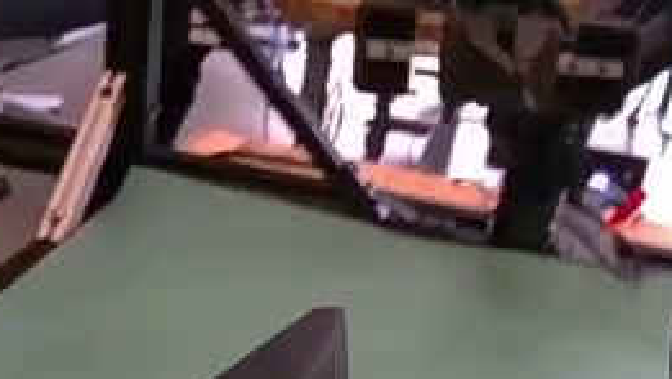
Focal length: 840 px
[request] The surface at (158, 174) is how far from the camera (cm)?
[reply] Roughly 81.5 cm from the viewpoint.
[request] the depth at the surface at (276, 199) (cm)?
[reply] 79.3 cm, roughly.
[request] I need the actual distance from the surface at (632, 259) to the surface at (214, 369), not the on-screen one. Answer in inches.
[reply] It comes to 15.7 in.
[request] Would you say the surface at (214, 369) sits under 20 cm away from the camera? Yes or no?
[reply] no
